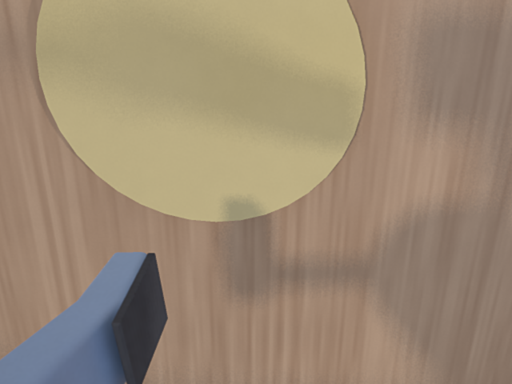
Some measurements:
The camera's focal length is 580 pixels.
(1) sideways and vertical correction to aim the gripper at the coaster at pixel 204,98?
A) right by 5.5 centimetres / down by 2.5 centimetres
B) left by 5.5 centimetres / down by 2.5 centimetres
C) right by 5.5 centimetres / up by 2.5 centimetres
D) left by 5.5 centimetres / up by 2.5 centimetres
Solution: D)
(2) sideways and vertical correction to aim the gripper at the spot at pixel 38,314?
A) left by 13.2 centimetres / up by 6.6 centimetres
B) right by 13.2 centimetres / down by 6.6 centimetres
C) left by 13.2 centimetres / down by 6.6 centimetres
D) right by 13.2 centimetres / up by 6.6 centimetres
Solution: C)
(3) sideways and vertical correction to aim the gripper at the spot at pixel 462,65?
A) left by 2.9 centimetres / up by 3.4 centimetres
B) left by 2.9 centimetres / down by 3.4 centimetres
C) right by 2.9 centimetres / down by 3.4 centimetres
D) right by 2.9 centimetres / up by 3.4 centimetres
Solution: D)
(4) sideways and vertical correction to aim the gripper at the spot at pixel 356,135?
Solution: Left by 0.5 centimetres / up by 1.0 centimetres.
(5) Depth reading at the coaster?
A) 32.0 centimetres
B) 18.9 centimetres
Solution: B)
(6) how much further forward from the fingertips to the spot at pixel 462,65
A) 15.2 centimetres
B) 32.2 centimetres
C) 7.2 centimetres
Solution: C)
